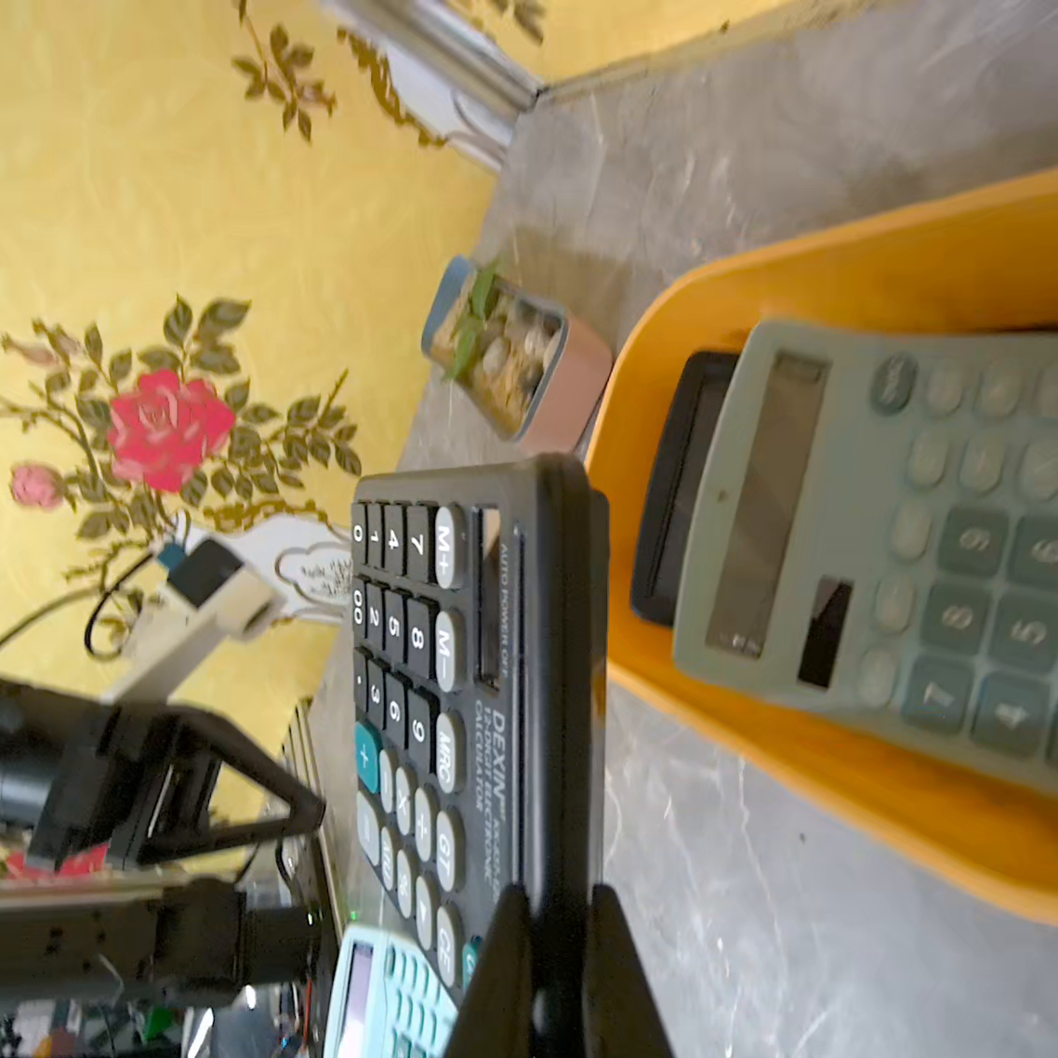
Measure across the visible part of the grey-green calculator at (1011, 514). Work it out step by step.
True size ≈ 12.1 cm
Endpoints: (950, 761), (1057, 334)
Apparent size = √((1057 − 950)² + (761 − 334)²) = 440 px
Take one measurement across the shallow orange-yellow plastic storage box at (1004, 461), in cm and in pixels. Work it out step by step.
True size ≈ 17.0 cm
Endpoints: (1004, 183), (1004, 907)
Apparent size = 907 − 183 = 724 px
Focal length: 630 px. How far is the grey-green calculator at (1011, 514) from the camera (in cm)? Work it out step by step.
Distance = focal length × true size / apparent size = 630 × 12.1 / 440 = 17.3 cm
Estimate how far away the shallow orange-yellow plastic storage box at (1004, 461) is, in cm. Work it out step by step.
Distance = focal length × true size / apparent size = 630 × 17.0 / 724 = 14.8 cm
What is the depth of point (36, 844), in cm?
26.3
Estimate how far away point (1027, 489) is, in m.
0.181
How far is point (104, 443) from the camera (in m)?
0.649
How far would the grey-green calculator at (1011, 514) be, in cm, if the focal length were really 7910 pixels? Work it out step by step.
Distance = focal length × true size / apparent size = 7910 × 12.1 / 440 = 217.5 cm
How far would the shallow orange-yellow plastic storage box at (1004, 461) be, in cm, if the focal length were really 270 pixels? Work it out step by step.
Distance = focal length × true size / apparent size = 270 × 17.0 / 724 = 6.3 cm
